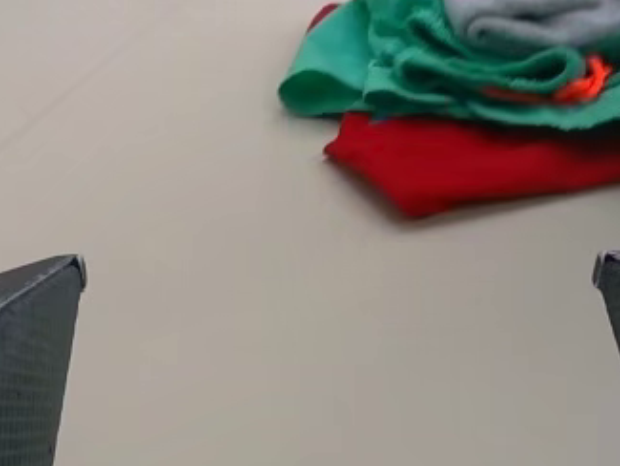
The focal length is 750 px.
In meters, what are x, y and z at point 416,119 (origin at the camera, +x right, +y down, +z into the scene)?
(0.056, -0.062, 0.410)

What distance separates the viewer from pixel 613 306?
0.345 ft

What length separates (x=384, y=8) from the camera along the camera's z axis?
496mm

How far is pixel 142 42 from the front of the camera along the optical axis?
0.55 metres

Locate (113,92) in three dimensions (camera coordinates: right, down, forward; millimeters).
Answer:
(-125, -89, 467)

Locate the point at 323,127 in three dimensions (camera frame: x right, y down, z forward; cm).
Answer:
(0.6, -6.1, 43.2)

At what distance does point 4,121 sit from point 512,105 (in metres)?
0.29

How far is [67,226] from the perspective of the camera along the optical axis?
0.33 m

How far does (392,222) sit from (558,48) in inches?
5.95

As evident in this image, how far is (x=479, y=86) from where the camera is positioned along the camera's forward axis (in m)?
0.41

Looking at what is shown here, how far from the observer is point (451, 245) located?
0.33 metres

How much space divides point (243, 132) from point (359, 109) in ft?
0.22

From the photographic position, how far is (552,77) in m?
0.42

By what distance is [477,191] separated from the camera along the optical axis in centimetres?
35.1

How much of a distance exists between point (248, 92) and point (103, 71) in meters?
0.11

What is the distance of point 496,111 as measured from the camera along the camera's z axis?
1.315ft

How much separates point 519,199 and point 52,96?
0.29m

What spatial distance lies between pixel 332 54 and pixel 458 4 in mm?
80

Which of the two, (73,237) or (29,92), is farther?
(29,92)
